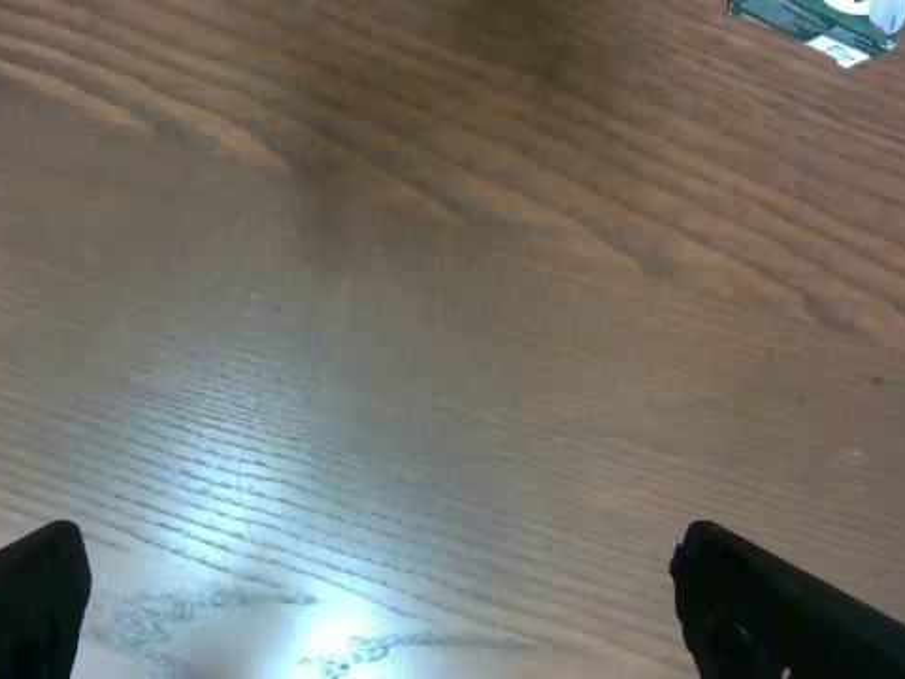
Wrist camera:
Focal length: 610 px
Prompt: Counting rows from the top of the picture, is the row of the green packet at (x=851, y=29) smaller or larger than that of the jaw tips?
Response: smaller

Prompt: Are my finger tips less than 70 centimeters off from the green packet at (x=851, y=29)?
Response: yes

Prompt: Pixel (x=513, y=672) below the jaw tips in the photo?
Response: yes

